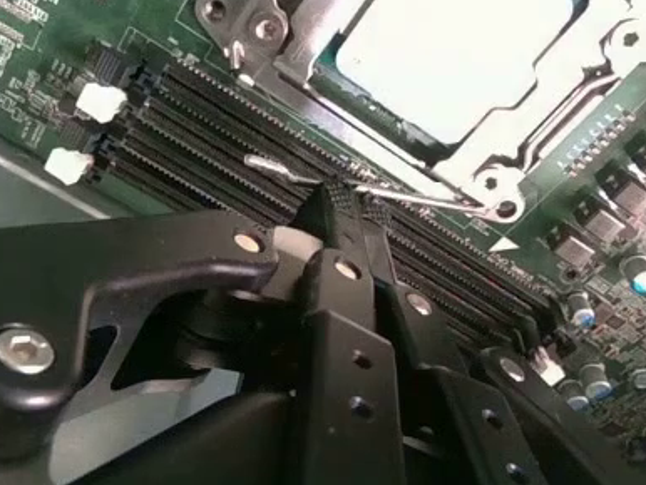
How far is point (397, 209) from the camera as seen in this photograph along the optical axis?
7.38 inches

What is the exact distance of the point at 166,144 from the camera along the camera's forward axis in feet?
0.574

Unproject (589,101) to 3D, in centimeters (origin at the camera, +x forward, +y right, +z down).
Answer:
(16.4, 6.4, -3.4)

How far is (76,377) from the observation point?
6.9cm

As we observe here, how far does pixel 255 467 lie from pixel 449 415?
0.102ft

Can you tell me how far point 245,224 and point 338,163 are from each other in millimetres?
70

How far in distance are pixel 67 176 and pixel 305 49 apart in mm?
67

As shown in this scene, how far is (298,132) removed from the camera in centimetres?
17.5

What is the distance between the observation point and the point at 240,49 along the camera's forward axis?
16.1cm

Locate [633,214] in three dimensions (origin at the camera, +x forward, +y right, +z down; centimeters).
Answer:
(18.1, 8.3, -0.7)

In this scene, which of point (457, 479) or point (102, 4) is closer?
point (457, 479)

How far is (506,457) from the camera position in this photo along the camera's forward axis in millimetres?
86

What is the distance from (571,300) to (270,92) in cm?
10.9

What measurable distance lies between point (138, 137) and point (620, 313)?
0.152 meters

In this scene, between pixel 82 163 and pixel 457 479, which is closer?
pixel 457 479

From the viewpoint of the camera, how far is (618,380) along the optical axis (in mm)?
223

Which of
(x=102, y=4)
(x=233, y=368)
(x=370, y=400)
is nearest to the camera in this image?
(x=370, y=400)

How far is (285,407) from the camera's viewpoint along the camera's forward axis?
3.37 inches

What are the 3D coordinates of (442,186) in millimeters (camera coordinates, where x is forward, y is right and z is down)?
(182, 32, -15)

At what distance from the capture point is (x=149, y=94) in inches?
6.46

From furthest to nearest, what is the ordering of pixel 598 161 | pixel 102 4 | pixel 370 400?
pixel 598 161 > pixel 102 4 > pixel 370 400

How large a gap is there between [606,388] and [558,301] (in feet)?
0.117

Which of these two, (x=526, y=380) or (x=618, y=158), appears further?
(x=618, y=158)
